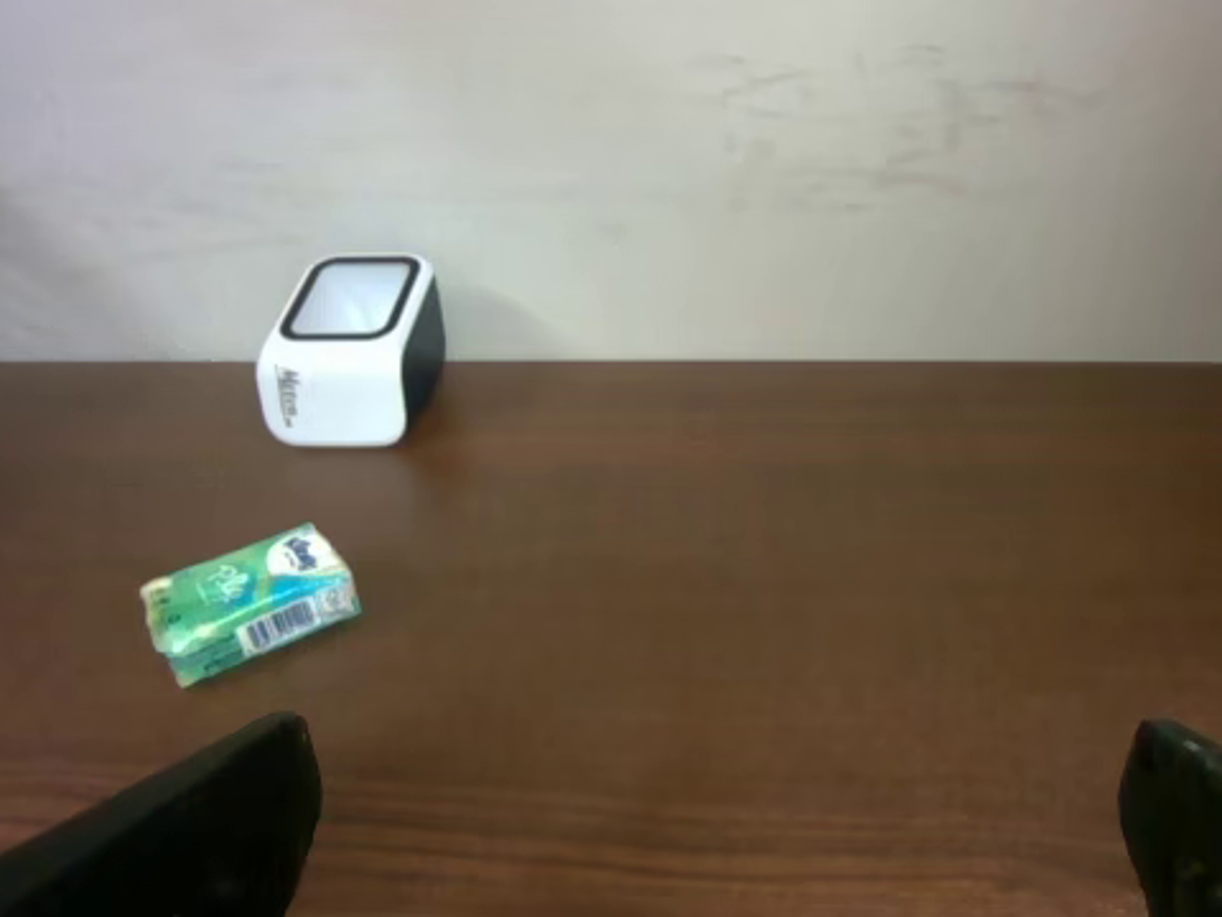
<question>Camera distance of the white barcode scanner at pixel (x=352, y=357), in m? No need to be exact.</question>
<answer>Close to 0.49 m.</answer>
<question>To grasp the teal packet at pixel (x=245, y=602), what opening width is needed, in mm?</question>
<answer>The teal packet at pixel (x=245, y=602): about 47 mm.</answer>
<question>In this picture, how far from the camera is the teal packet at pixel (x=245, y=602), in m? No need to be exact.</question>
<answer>The teal packet at pixel (x=245, y=602) sits about 0.34 m away.</answer>
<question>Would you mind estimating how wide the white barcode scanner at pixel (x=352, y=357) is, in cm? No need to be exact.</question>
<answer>Probably around 11 cm.</answer>
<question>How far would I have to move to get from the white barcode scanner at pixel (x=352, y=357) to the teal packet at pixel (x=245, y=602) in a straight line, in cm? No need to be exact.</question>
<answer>Around 19 cm.</answer>
